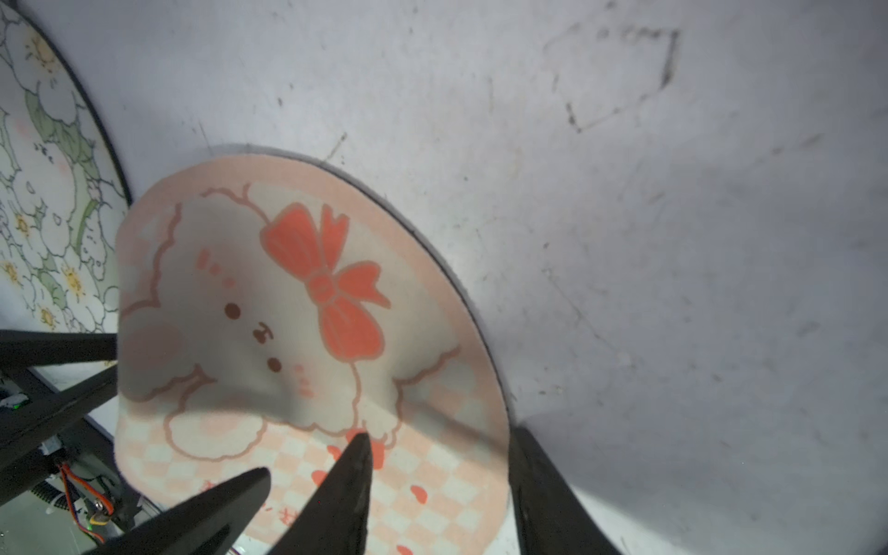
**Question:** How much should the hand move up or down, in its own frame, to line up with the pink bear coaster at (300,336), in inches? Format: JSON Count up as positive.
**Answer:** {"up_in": 0.8}

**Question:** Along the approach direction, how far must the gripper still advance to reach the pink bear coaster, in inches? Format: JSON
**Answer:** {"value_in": 1.0}

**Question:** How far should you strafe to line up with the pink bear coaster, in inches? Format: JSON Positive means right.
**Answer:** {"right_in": -1.9}

